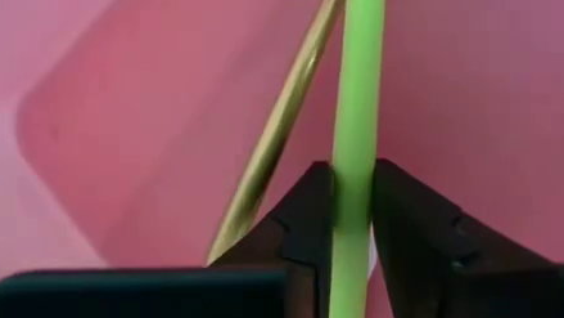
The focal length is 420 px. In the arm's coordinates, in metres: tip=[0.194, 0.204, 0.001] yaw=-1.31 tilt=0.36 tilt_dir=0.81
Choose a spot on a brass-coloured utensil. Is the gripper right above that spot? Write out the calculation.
Brass-coloured utensil: at (280, 129)
Where the gripper would land: (346, 174)
Offset right in the image ~ -0.020 m
Offset up in the image ~ 0.011 m
Image right, in the arm's axes = (cos(yaw), sin(yaw)) = (cos(-1.31), sin(-1.31)) = (0.258, -0.966)
Image up, in the arm's axes = (-sin(yaw), cos(yaw)) = (0.966, 0.258)
Move = offset right * image right + offset up * image up = -0.020 * (0.258, -0.966) + 0.011 * (0.966, 0.258) = (0.005, 0.022) m
Goal = tip + move = (0.194, 0.204) + (0.005, 0.022) = (0.199, 0.226) m
Length of the move = sqrt(0.005**2 + 0.022**2) = 0.023 m
Lined up (within 0.02 m)? 0.023 >= 0.02, so no
